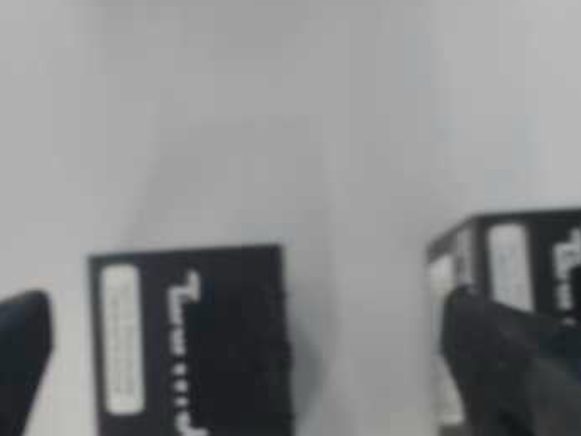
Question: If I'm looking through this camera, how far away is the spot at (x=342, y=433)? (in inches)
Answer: 12.2 in

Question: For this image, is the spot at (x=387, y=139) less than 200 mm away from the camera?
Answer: No

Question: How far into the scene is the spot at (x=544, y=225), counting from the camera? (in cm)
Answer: 27.0 cm

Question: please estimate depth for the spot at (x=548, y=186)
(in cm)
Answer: 32.7 cm

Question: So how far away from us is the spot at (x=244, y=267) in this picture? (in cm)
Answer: 26.1 cm

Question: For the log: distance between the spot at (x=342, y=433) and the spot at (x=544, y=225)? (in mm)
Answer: 86 mm

